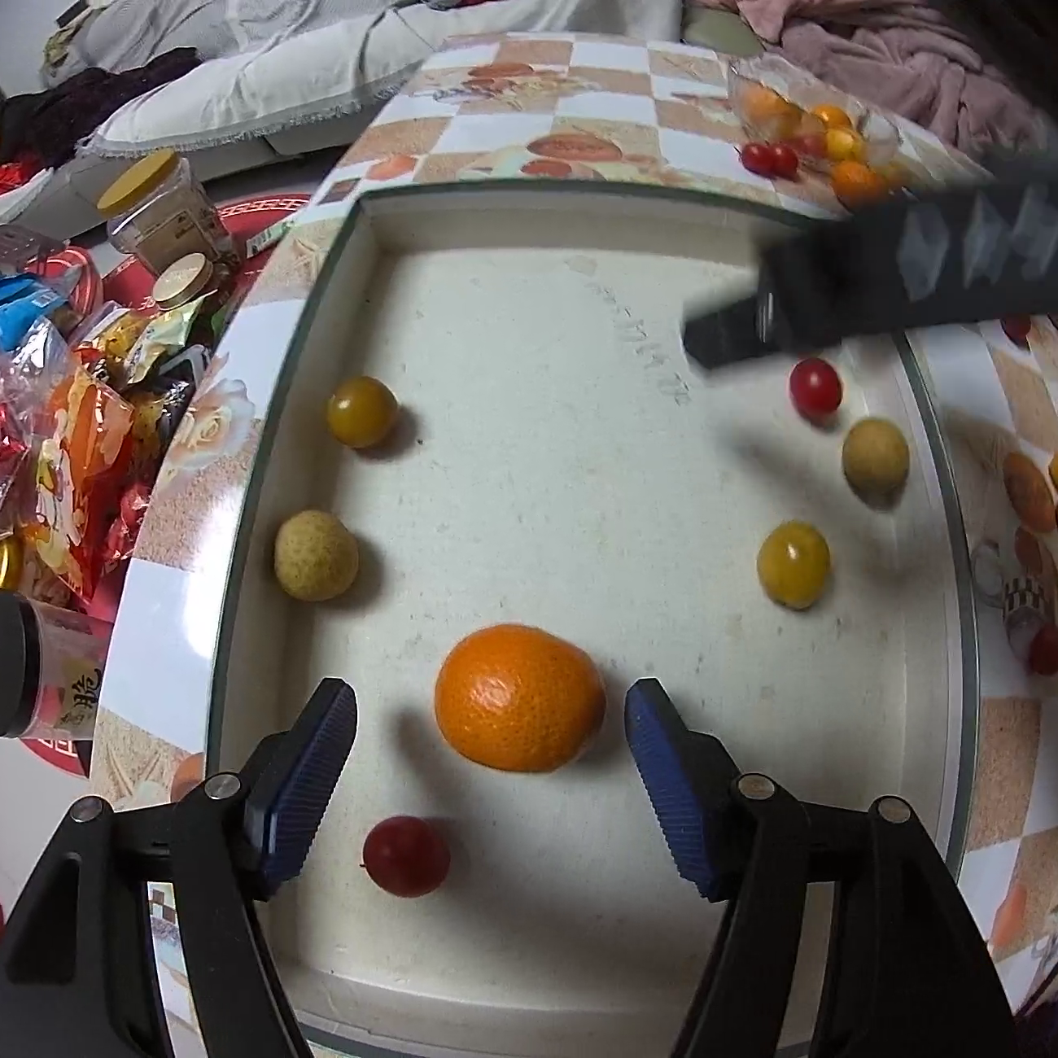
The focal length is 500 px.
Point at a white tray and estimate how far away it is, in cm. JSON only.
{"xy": [323, 326], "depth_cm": 15.3}
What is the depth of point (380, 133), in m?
0.240
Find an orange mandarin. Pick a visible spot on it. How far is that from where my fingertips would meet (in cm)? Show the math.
Where the fingertips would meet: at (488, 686), depth ≈ 13.1 cm
Orange mandarin: at (520, 698), depth ≈ 9.5 cm
Ahead = object depth − fingertip depth = 9.5 − 13.1 = -3.6 cm
Right of the fingertips ≈ 0.6 cm
Down from the fingertips ≈ -0.7 cm
Total distance = √(ahead² + right² + down²) = √((-3.6)² + 0.6² + (-0.7)²) = 3.7 cm
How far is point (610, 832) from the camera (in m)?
0.121
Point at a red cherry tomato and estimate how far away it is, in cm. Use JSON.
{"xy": [406, 857], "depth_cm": 10.7}
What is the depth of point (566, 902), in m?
0.116
